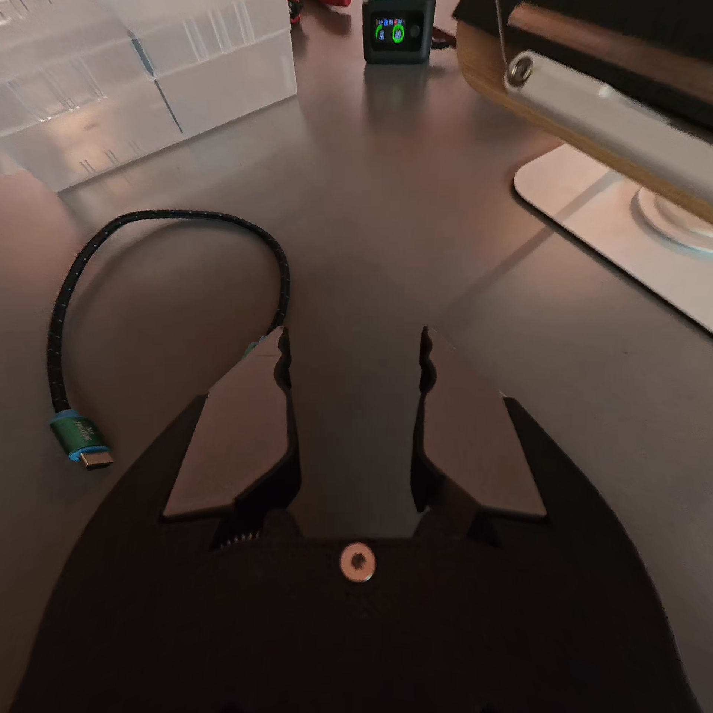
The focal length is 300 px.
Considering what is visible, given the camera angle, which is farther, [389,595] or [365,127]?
[365,127]

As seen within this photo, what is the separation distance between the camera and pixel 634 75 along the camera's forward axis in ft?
0.404

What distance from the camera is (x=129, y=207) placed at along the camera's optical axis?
26.9 cm

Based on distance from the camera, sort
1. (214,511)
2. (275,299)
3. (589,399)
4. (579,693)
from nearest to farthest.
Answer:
(579,693)
(214,511)
(589,399)
(275,299)

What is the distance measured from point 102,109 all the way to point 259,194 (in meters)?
0.147

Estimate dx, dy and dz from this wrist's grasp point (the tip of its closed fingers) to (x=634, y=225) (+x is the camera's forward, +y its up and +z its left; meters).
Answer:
(0.063, 0.081, -0.202)

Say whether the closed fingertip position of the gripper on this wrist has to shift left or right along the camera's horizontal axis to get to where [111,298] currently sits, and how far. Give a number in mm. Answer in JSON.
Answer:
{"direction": "left", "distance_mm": 182}

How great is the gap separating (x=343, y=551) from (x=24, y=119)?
14.99 inches

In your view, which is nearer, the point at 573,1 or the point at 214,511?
the point at 214,511

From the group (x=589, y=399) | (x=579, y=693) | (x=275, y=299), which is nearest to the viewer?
(x=579, y=693)

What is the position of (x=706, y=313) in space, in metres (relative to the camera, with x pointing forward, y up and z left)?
(0.182, 0.026, -0.213)

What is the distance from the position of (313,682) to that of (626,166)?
209 mm

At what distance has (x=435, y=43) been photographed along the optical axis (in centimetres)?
34.2

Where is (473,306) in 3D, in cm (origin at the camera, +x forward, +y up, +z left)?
(20.0, 3.3, -7.8)

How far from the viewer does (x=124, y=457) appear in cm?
17.1

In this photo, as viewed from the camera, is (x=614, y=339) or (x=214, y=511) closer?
(x=214, y=511)

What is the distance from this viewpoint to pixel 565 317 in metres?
0.192

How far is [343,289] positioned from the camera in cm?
21.4

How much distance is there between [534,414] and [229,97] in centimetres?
39.3

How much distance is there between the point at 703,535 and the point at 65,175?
515mm

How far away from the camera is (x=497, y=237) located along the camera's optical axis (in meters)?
0.225

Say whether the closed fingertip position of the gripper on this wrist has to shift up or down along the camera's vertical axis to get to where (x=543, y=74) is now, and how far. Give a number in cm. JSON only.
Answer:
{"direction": "up", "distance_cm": 11.7}

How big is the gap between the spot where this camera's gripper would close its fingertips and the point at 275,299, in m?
0.087

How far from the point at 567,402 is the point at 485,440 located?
12.6 centimetres

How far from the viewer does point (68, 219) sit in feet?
0.874

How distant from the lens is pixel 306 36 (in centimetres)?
39.7

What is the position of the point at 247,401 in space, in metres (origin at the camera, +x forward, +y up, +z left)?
(0.089, -0.013, 0.032)
